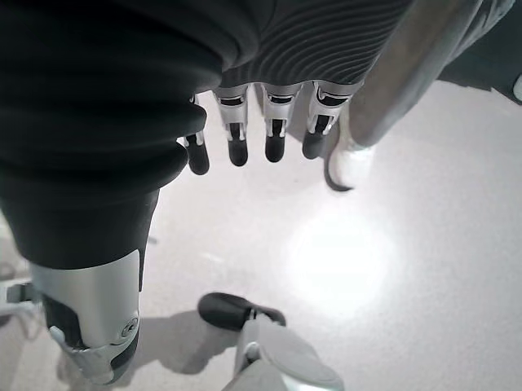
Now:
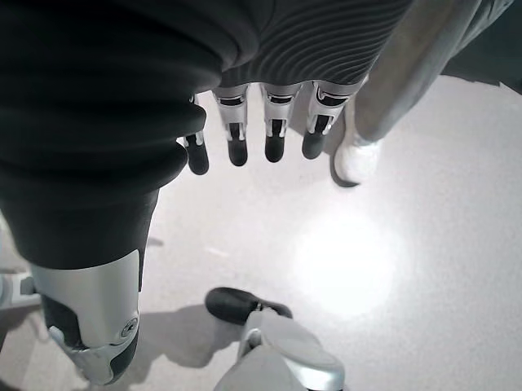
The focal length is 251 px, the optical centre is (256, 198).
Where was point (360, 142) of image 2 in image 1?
[354, 147]
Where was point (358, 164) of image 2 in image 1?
[352, 169]
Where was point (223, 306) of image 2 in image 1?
[217, 312]
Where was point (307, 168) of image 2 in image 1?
[301, 172]
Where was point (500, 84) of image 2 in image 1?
[491, 89]
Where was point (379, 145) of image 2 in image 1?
[373, 150]
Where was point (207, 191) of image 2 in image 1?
[200, 194]
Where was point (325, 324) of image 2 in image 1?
[319, 329]
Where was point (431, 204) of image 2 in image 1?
[423, 208]
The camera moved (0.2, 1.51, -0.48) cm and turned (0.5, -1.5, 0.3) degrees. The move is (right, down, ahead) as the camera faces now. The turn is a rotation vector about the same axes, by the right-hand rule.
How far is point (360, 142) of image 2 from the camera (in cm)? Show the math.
In image 1: (354, 147)
Lens distortion: small
Without the rotation = (354, 147) rotated by (-0.5, 1.5, -0.3) degrees = (361, 148)
Parallax in y = 148 - 142 = 6 px, too small to triangulate
Estimated depth ≈ 59.8 cm
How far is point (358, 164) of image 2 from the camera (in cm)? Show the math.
In image 1: (352, 169)
Lens distortion: small
Without the rotation = (352, 169) rotated by (-0.5, 1.5, -0.3) degrees = (359, 170)
Parallax in y = 170 - 164 = 6 px, too small to triangulate
Estimated depth ≈ 61.3 cm
